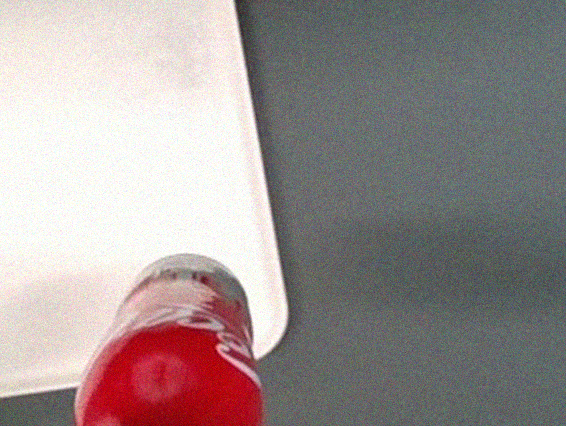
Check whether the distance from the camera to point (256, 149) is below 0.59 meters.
Yes
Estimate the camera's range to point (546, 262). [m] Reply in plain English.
About 0.497 meters from the camera.
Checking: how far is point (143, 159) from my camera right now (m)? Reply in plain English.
That's 0.474 meters.
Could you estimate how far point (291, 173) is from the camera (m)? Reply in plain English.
Somewhere near 0.480 meters.
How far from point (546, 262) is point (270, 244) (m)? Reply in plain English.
Around 0.167 meters, point to point.
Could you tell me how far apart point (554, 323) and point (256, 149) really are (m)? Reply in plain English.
Close to 0.214 meters.
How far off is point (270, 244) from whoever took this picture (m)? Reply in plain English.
0.485 meters.
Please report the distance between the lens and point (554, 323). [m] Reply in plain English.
The depth is 0.505 meters.
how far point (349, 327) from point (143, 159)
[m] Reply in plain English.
Somewhere around 0.167 meters.
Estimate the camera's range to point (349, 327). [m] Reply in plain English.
Looks like 0.500 meters.
